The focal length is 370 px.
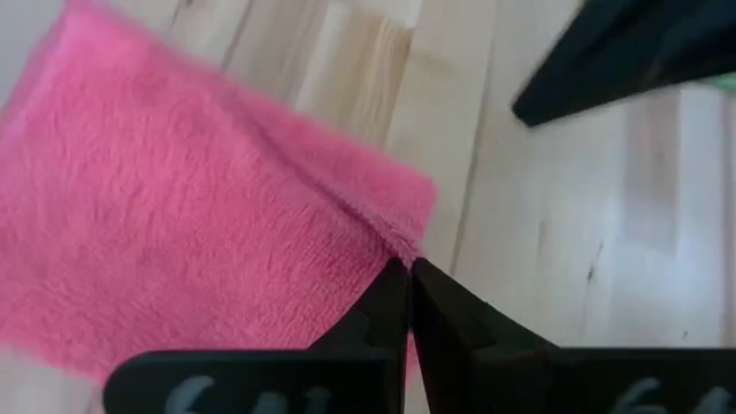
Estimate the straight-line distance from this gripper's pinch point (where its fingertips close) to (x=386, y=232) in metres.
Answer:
0.052

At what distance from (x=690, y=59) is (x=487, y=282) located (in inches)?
4.32

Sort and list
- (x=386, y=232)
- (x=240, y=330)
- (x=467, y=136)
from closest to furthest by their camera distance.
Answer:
(x=240, y=330) < (x=386, y=232) < (x=467, y=136)

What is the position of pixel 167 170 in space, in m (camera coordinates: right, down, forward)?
(-0.079, -0.015, 0.144)

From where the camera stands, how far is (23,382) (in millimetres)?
122

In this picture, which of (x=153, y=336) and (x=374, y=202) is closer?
(x=153, y=336)

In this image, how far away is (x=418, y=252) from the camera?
0.167m

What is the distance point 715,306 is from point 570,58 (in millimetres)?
192

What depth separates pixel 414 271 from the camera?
0.094 m

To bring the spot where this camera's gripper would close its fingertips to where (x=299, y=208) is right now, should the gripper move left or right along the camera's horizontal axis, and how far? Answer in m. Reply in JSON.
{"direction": "left", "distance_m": 0.040}

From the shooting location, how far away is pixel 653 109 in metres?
0.227

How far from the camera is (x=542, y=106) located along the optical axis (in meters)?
0.115

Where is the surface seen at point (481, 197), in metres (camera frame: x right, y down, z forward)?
(0.054, -0.007, 0.182)

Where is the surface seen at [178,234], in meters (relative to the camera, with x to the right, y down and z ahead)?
(-0.073, 0.009, 0.140)

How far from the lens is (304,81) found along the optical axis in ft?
0.562

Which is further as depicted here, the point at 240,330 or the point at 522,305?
the point at 522,305

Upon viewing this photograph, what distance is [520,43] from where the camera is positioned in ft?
0.690

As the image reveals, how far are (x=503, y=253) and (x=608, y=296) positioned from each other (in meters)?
0.064

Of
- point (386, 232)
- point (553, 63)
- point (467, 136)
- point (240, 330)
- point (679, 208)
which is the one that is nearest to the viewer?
point (553, 63)

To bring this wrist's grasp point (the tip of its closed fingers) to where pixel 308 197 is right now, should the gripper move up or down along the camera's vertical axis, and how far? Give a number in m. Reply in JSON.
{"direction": "up", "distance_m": 0.025}

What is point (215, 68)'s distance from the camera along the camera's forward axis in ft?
0.530

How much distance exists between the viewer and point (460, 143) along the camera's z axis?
0.610 ft

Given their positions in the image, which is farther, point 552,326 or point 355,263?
point 552,326

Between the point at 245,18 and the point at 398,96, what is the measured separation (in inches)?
3.11

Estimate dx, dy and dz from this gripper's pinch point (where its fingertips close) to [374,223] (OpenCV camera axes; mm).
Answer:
(-9, -13, 49)

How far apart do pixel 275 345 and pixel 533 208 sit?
0.138 m

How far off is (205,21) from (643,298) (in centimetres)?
25.6
